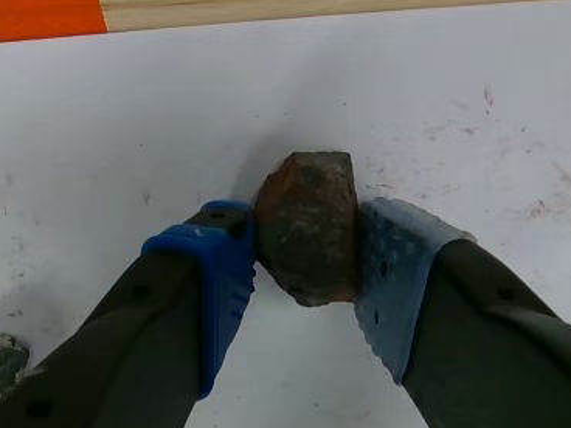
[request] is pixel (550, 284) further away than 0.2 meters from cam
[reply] no
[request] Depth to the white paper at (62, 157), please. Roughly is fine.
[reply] 0.11 meters
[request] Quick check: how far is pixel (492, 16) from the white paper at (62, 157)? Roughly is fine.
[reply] 0.08 meters
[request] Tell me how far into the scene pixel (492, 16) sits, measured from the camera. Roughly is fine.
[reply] 0.10 meters
